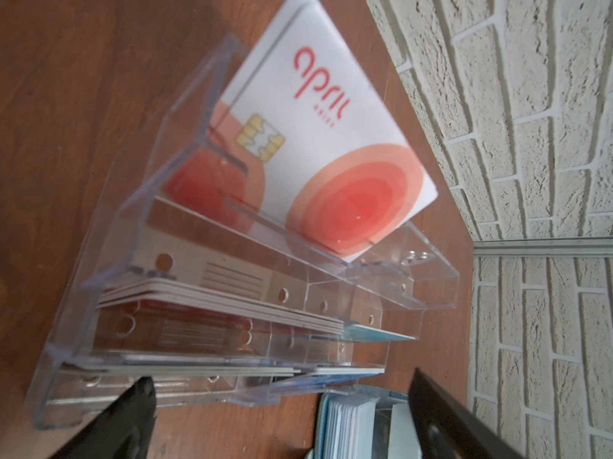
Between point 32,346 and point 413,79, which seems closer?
point 32,346

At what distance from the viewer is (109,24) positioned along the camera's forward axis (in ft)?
0.39

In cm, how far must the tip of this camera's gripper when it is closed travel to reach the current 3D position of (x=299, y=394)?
11.2

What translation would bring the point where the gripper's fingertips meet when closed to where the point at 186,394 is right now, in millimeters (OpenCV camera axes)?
(-57, 31, 42)

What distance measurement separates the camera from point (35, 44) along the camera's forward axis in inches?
3.85

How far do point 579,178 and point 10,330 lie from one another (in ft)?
2.45

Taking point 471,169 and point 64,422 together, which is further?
point 471,169

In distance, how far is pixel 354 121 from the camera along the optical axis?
0.08 meters

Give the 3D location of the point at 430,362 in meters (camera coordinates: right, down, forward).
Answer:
(0.206, 0.211, 0.448)

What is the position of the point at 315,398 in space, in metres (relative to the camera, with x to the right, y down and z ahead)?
(0.007, 0.135, 0.217)

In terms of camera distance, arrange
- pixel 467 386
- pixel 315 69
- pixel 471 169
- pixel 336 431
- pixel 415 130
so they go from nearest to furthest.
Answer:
1. pixel 315 69
2. pixel 336 431
3. pixel 415 130
4. pixel 471 169
5. pixel 467 386

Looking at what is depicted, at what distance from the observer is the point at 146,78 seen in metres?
0.13

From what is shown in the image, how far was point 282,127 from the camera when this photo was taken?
6.8cm

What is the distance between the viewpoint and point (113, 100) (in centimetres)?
11.8

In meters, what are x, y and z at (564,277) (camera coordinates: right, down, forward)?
(0.614, 0.110, 0.674)

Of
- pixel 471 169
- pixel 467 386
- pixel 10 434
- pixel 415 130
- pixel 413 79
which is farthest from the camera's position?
pixel 467 386

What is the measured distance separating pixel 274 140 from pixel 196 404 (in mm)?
144

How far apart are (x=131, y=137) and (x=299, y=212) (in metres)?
0.10

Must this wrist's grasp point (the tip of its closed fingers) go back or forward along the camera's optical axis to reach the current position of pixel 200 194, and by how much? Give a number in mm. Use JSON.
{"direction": "back", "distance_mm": 20}

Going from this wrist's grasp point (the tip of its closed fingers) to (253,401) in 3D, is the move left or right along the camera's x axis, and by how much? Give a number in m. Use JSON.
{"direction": "left", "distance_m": 0.026}

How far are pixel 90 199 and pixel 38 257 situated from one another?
0.03m

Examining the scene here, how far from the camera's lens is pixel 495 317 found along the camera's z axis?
71.5cm

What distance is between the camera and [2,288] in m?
0.09

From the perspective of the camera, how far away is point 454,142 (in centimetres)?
49.7

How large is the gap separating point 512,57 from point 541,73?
0.155 ft

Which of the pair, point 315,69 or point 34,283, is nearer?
point 315,69

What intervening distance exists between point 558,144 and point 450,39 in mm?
265
